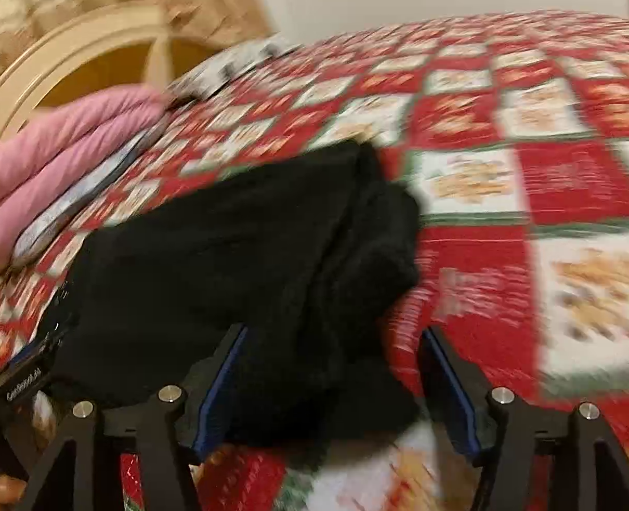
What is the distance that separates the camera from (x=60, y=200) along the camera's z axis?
48.5cm

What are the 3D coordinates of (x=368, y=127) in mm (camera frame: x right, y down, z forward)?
(51, -124, 288)

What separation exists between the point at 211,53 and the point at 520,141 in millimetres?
1470

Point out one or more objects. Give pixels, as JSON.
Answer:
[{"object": "pants", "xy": [253, 244]}]

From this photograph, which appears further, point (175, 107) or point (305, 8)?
point (305, 8)

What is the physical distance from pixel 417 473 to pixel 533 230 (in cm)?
12.9

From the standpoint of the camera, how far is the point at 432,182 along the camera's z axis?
19.5cm

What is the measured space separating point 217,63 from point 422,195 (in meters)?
1.01

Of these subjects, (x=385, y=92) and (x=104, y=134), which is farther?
(x=104, y=134)

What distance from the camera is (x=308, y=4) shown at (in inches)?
65.74

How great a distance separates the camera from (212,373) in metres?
0.09

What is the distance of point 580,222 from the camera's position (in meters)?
0.13

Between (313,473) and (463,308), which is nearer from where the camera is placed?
(313,473)

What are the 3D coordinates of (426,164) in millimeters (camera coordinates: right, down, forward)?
(79, -65, 213)

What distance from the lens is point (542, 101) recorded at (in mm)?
232

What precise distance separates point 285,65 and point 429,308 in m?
0.94

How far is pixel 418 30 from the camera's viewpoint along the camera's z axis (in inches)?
28.25

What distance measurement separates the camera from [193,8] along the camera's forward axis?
102.8 centimetres
